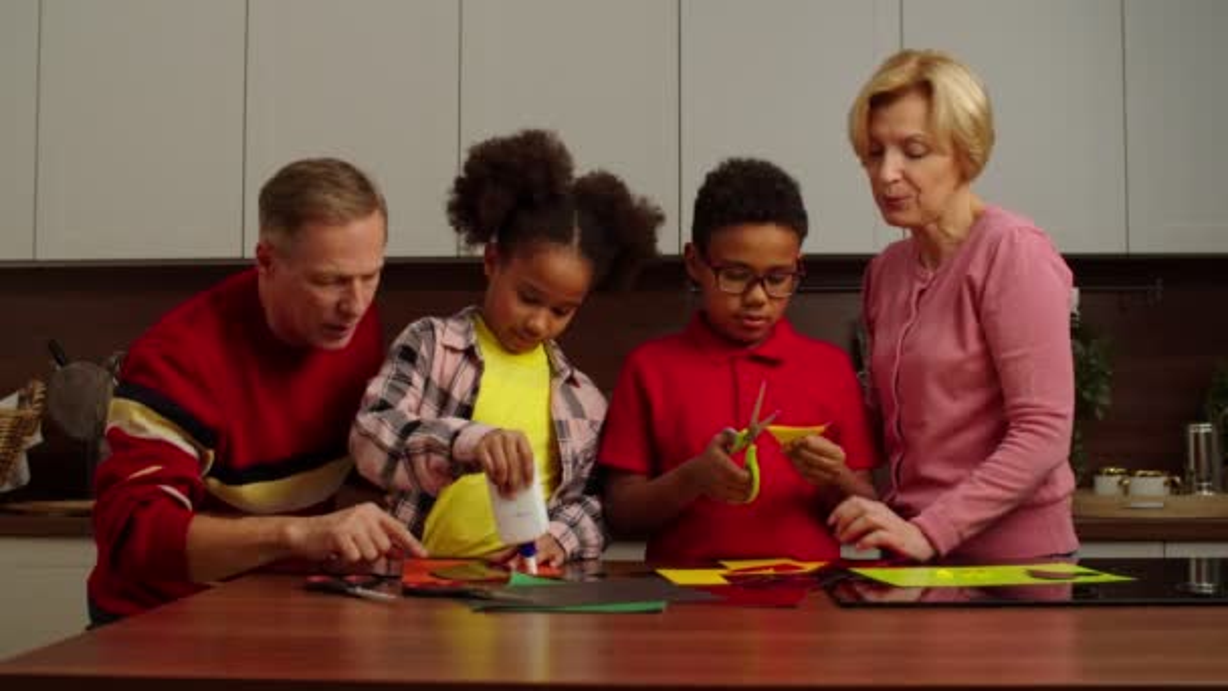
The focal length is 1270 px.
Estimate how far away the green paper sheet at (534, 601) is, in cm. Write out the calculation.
Edges: (477, 601), (667, 603)
Real size ≈ 15.2 cm
Apparent size = √((667 - 477)² + (603 - 601)²) = 190 px
Distance = focal length · real size / apparent size = 1270 · 15.2 / 190 = 101.6 cm
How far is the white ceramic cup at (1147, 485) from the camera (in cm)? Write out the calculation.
Edges: (1127, 485), (1171, 485)
Real size ≈ 8.3 cm
Apparent size = 1171 - 1127 = 44 px
Distance = focal length · real size / apparent size = 1270 · 8.3 / 44 = 239.6 cm
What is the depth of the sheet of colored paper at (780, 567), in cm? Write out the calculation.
Edges: (720, 565), (829, 563)
Real size ≈ 11.2 cm
Apparent size = √((829 - 720)² + (565 - 563)²) = 109 px
Distance = focal length · real size / apparent size = 1270 · 11.2 / 109 = 130.5 cm
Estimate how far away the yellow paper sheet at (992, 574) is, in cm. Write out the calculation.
Edges: (864, 578), (1111, 572)
Real size ≈ 23.5 cm
Apparent size = √((1111 - 864)² + (578 - 572)²) = 247 px
Distance = focal length · real size / apparent size = 1270 · 23.5 / 247 = 120.8 cm
